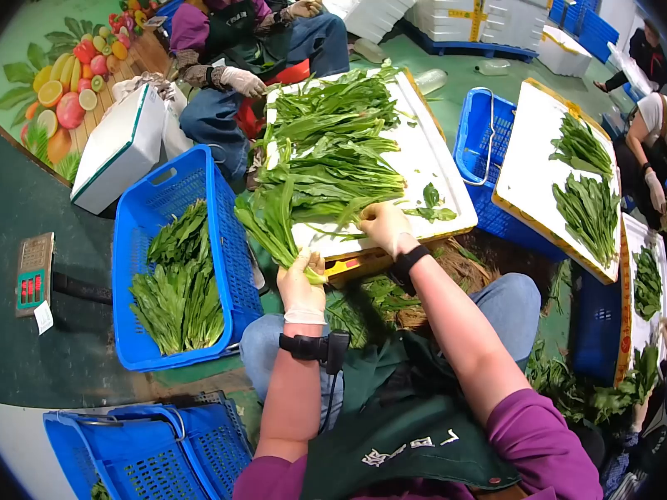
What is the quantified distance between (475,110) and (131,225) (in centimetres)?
132.8

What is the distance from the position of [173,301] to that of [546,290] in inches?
49.71

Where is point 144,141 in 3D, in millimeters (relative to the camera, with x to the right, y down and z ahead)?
(-709, -405, 702)

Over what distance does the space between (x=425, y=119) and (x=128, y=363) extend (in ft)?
3.41

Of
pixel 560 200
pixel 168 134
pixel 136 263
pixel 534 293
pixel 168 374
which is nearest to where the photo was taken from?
pixel 534 293

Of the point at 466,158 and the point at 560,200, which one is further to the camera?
the point at 466,158

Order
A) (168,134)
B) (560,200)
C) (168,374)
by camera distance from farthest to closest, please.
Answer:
1. (168,134)
2. (168,374)
3. (560,200)

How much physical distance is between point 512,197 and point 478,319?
0.34 meters

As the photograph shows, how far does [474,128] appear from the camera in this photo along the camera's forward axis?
82.1 cm

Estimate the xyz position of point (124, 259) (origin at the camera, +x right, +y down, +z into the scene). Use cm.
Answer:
(-68.4, 3.3, 63.1)

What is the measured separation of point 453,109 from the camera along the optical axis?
112.4 centimetres

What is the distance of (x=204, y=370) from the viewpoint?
0.81 metres

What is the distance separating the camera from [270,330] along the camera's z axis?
402 mm

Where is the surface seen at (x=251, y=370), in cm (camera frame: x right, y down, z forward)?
(-14.1, 21.0, 39.3)

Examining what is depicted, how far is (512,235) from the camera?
741 mm

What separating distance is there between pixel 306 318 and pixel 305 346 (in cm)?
4.2

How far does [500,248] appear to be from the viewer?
2.578 feet

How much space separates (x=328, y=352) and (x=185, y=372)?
0.80 m

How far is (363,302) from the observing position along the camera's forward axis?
0.81 meters

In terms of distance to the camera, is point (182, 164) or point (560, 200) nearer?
point (560, 200)

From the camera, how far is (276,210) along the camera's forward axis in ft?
1.55

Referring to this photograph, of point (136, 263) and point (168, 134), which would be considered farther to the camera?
point (168, 134)

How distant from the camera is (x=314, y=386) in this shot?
0.36 meters
